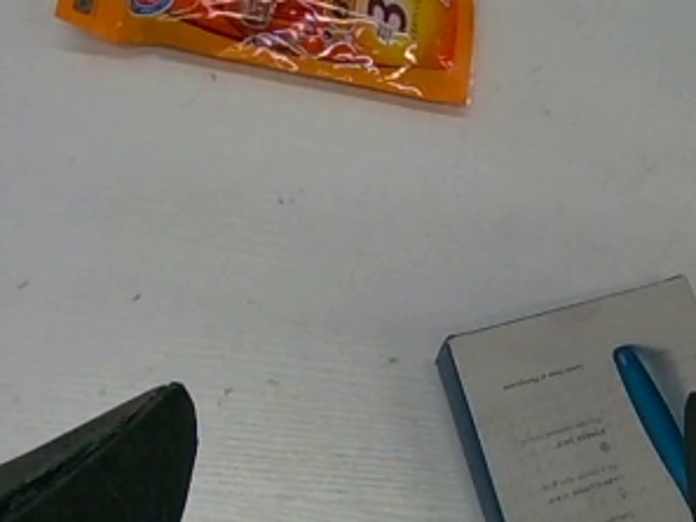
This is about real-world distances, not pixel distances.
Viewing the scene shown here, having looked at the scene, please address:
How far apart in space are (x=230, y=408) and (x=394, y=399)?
69mm

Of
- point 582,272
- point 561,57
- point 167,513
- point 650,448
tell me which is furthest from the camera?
point 561,57

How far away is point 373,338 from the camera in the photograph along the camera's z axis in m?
0.404

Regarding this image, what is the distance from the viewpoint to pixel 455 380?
0.374 meters

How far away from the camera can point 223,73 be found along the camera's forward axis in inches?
17.42

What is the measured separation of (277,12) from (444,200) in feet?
0.372

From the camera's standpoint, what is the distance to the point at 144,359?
0.396m

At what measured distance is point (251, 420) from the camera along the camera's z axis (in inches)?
15.35

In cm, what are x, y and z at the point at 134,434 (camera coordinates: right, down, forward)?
(-2.8, 2.3, 12.8)

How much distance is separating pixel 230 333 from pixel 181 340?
2.0 cm

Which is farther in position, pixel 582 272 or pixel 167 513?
pixel 582 272

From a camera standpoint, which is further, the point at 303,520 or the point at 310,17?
the point at 310,17

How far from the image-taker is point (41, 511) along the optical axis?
10.1cm

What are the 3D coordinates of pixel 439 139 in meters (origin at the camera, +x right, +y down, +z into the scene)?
(0.044, -0.058, 0.439)

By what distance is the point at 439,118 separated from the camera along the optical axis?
0.442 metres

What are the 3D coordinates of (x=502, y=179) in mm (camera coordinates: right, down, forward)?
(73, -39, 434)

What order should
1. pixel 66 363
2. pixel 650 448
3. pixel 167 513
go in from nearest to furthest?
pixel 167 513 → pixel 650 448 → pixel 66 363

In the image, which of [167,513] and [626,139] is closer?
[167,513]

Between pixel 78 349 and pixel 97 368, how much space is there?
0.011m

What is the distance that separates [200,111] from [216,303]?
0.092m

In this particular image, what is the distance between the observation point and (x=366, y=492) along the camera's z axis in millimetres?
382

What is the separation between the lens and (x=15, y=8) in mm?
447

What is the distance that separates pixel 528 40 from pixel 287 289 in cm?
17.7
